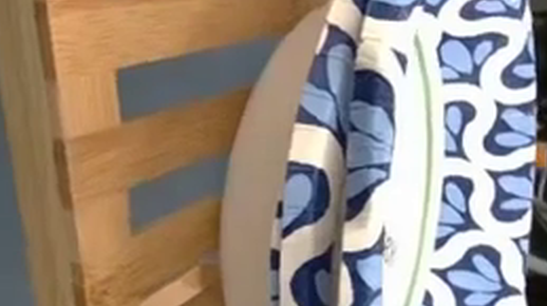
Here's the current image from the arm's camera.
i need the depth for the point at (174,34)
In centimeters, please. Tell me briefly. 16.9cm.
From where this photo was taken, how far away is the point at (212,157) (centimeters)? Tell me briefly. Around 18.7cm.
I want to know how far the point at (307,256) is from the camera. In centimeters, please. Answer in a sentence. The depth is 15.1cm.
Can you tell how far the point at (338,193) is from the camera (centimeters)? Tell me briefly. 15.1cm from the camera.
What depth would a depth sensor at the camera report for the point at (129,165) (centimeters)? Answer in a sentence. It's 16.0cm away.
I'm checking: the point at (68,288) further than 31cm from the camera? No.
